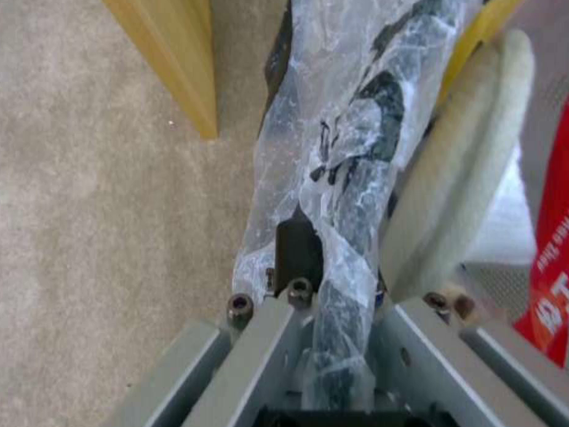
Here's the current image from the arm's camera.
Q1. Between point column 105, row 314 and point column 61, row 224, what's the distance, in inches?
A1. 6.0 in

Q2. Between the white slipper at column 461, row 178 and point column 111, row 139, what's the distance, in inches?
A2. 22.7 in

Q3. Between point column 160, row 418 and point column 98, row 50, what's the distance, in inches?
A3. 26.2 in

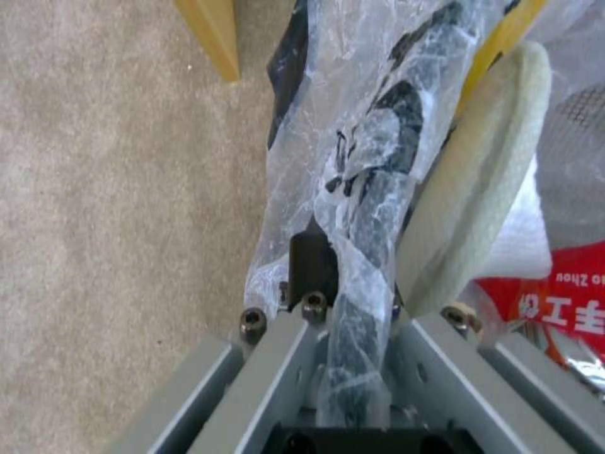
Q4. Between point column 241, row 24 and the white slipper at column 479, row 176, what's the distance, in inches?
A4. 18.2 in

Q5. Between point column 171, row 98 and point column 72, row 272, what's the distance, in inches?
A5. 10.6 in

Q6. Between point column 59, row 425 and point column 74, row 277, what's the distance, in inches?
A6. 6.7 in

